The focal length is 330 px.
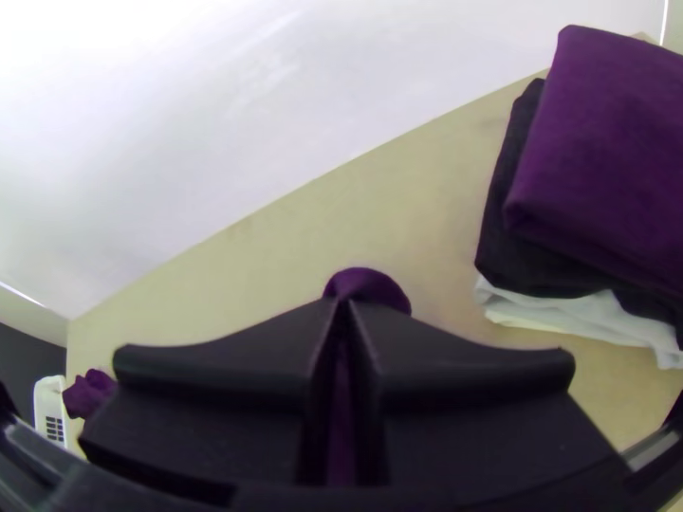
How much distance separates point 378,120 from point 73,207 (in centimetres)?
56.0

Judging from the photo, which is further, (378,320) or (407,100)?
(407,100)

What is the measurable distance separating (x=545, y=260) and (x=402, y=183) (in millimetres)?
181

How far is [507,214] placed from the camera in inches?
5.79

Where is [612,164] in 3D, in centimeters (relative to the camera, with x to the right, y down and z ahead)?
(12.6, -3.8, 10.8)

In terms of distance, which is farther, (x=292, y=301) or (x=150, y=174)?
(x=150, y=174)

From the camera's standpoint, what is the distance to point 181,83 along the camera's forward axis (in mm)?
328

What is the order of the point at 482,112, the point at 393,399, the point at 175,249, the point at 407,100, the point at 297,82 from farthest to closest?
1. the point at 175,249
2. the point at 407,100
3. the point at 297,82
4. the point at 482,112
5. the point at 393,399

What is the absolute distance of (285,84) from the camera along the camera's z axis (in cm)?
36.7

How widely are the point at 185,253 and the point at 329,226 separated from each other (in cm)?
22.8

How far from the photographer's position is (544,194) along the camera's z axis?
126 mm

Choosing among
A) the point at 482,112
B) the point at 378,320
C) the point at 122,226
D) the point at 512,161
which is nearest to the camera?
the point at 378,320

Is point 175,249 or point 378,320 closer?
point 378,320

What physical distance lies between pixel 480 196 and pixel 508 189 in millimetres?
99

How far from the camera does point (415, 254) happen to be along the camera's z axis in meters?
0.273

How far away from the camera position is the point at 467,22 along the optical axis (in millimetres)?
319

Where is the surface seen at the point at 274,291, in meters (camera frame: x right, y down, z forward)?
(-0.067, 0.037, 0.325)

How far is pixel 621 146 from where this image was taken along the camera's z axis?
0.346 feet

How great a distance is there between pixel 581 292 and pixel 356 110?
0.374 meters

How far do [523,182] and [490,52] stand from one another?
35.9 centimetres

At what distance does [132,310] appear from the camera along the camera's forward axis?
436mm

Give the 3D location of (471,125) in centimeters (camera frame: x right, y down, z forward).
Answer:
(13.2, -12.9, 29.1)

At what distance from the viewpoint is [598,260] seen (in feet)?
0.398
